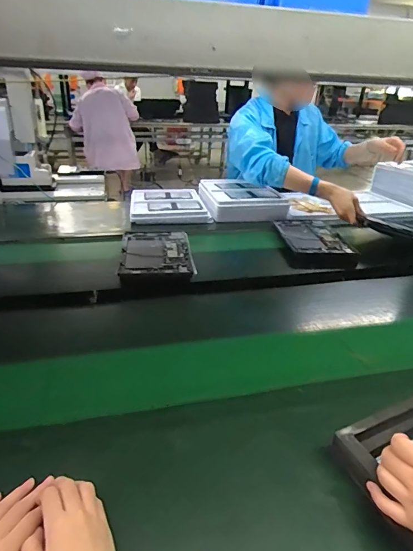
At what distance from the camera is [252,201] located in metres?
1.16

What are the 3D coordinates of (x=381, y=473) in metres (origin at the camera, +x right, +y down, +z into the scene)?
(0.182, 0.206, 0.400)

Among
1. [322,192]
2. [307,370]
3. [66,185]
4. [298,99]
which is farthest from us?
[66,185]

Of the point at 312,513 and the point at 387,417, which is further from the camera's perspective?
the point at 387,417

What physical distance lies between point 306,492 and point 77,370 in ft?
1.16

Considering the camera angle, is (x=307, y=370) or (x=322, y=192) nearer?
(x=307, y=370)

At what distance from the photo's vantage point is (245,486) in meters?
0.43

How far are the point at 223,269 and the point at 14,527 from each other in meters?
0.74

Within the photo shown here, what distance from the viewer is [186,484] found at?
42.3 centimetres

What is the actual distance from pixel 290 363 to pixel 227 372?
0.11 meters

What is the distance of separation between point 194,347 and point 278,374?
0.14 metres

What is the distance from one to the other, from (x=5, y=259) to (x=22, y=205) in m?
0.58

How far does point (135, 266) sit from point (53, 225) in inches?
29.52

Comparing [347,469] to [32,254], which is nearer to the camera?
[347,469]

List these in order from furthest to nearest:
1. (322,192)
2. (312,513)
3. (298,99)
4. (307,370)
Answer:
(298,99)
(322,192)
(307,370)
(312,513)

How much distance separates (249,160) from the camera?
1.25 m

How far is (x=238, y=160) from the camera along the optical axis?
1354mm

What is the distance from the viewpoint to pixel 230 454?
0.45 m

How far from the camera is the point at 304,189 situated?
1.17 meters

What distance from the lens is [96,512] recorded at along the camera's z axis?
363mm

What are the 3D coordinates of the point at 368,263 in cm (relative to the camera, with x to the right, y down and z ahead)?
(41.5, -3.1, 98.6)

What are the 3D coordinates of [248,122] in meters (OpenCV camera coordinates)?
(0.144, -0.533, 1.313)

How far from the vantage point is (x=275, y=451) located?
1.487 ft
